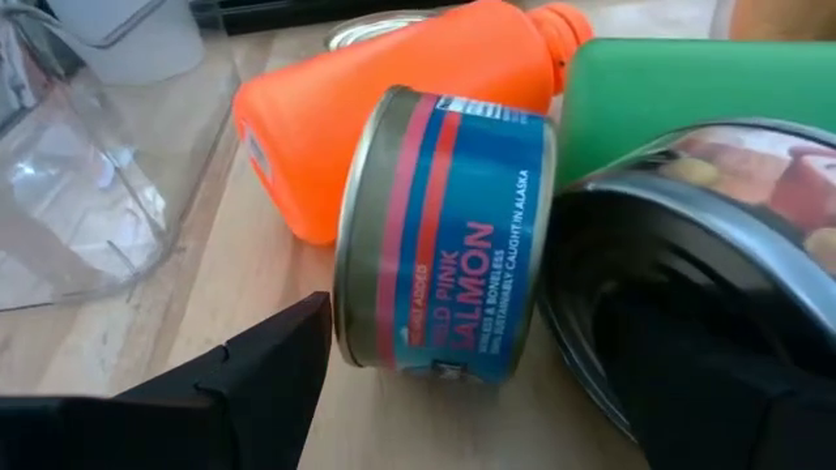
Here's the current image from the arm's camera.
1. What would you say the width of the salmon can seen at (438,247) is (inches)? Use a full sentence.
The salmon can seen at (438,247) is approximately 1.7 in in width.
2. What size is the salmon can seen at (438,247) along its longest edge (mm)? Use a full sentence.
Based on the photo, the length of the salmon can seen at (438,247) is estimated at 68 mm.
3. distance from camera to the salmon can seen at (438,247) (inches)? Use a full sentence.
The depth of the salmon can seen at (438,247) is 3.6 in.
